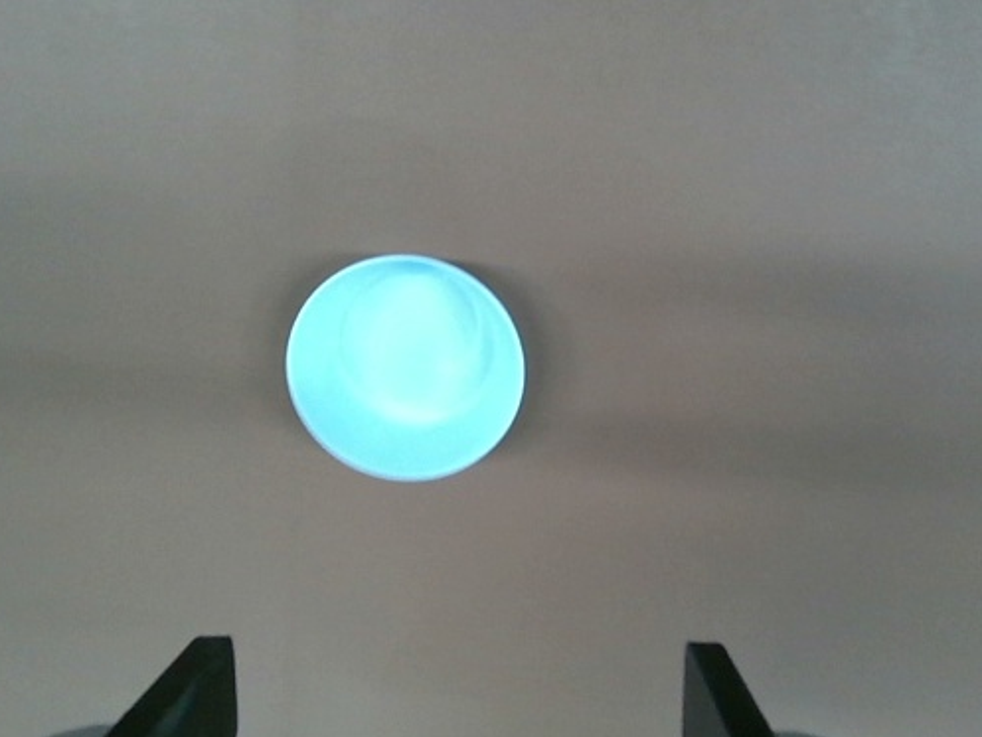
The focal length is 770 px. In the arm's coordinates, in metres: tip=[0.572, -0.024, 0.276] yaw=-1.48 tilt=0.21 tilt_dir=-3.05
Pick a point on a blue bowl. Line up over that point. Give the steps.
Blue bowl: at (406, 368)
Spot straight below the gripper: (490, 334)
Offset right in the picture ≈ -0.048 m
Offset up in the picture ≈ -0.022 m
Picture right, in the arm's axes = (cos(yaw), sin(yaw)) = (cos(-1.48), sin(-1.48)) = (0.091, -0.996)
Picture up, in the arm's axes = (-sin(yaw), cos(yaw)) = (0.996, 0.091)
Move = offset right · picture right + offset up · picture up = -0.048 · (0.091, -0.996) + (-0.022) · (0.996, 0.091) = (-0.026, 0.046) m
Goal = tip + move = (0.572, -0.024) + (-0.026, 0.046) = (0.546, 0.022) m
Distance to move = √((-0.026)² + 0.046²) = 0.053 m
Already lined up (within 0.02 m)? 0.053 ≥ 0.02, so no
